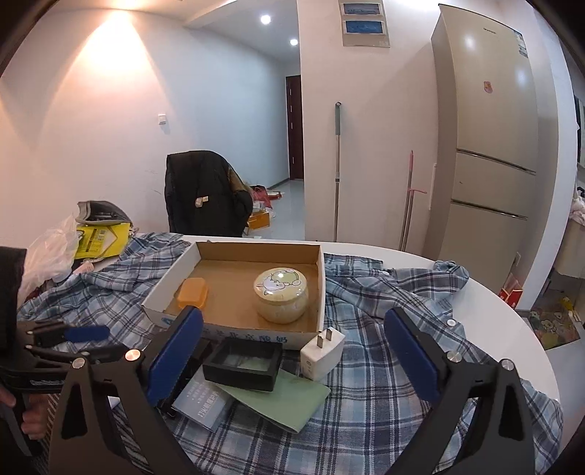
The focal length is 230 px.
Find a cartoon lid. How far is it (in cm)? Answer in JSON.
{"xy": [280, 294], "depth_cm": 26.7}
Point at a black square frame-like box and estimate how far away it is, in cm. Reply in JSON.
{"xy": [243, 363], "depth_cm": 21.2}
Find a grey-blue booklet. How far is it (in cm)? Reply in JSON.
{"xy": [202, 404], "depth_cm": 16.0}
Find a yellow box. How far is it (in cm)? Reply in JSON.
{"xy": [102, 239], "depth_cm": 48.0}
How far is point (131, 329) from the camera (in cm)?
25.8
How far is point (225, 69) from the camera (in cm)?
209.8
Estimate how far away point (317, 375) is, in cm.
19.6
